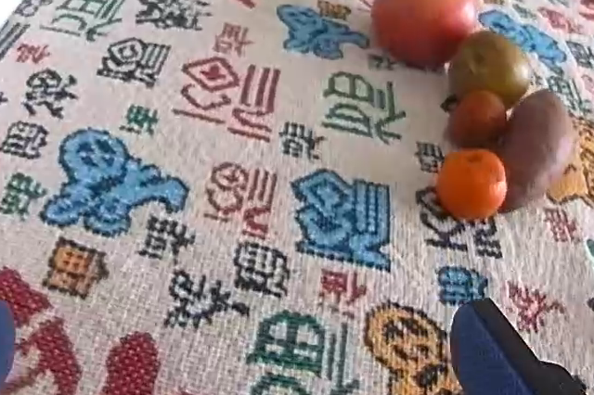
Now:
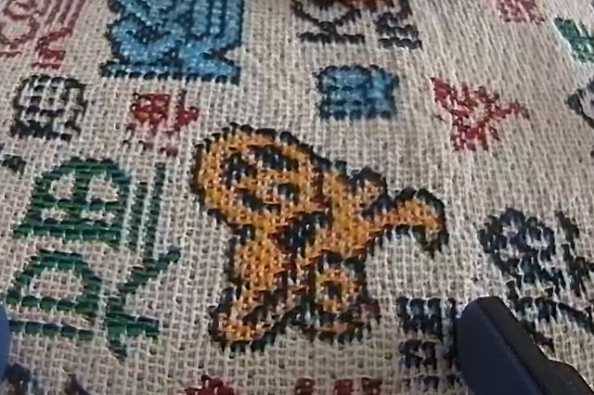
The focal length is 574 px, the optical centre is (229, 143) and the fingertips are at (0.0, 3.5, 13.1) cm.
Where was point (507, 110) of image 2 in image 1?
[550, 306]
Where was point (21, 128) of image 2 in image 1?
[243, 282]
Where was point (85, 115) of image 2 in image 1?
[290, 280]
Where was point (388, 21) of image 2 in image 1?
[482, 236]
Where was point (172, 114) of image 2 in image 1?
[349, 289]
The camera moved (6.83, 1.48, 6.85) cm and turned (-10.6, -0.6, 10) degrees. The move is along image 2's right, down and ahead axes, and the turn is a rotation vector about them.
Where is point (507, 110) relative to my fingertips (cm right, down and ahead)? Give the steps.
Match in image 1: (550, 306)
Lens distortion: too large to triangulate
Depth ≈ 14.9 cm
Right of the camera ≈ 7.9 cm
Down from the camera ≈ -0.9 cm
Offset = (right, down, depth) - fingertips = (7.9, -0.9, 14.9) - (0.0, 3.5, 13.1) = (7.9, -4.4, 1.8) cm
Between the fingers? no
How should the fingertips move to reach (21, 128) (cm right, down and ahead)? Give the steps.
Match in image 1: (243, 282)
Lens distortion: small
Without the rotation = (243, 282) rotated by (10.6, 0.6, -10) degrees = (263, 169)
Parallax in x = 263 - 21 = 242 px
Pixels from centre = 263 - 229 = 34 px
Depth = (focal length * move right - pixels from centre * move ahead) / parallax = (574 * 6.83 - 34 * 6.85) / 242 = (3920.42 - 232.9) / 242 = 3687.52 / 242 = 15.2 cm
Right of the camera ≈ -5.8 cm
Down from the camera ≈ -0.4 cm
Offset = (right, down, depth) - fingertips = (-5.8, -0.4, 15.2) - (0.0, 3.5, 13.1) = (-5.8, -3.9, 2.1) cm
Between the fingers? no
